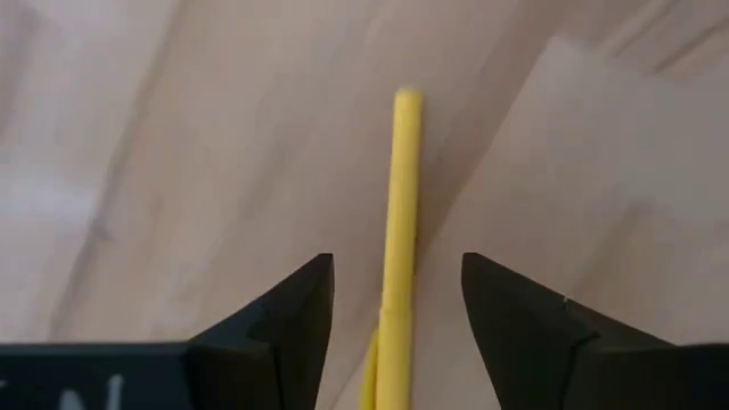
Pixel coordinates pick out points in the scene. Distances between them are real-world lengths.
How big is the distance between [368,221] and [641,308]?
0.315 ft

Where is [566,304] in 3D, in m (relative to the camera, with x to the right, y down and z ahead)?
(0.039, 0.019, 0.071)

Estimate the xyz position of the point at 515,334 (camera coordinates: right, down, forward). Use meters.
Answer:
(0.031, 0.026, 0.076)

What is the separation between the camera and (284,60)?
0.479 ft

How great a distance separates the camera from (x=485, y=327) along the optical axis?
90mm

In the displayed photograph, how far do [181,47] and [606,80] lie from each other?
6.48 inches

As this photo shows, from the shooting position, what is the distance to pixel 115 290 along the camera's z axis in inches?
6.82

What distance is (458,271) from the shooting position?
0.133 meters

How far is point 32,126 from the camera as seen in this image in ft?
0.595

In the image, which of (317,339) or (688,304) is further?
(688,304)

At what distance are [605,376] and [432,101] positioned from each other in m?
0.102

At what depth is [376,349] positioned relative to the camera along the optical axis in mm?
142

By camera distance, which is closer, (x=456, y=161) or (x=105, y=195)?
(x=456, y=161)

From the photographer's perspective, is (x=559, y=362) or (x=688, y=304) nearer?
(x=559, y=362)

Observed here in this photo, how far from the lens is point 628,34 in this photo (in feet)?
0.381

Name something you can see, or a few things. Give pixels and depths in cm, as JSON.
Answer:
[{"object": "yellow marker", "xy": [401, 216], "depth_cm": 13.0}]

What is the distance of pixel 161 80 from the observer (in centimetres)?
16.1

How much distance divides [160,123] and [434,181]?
123 mm
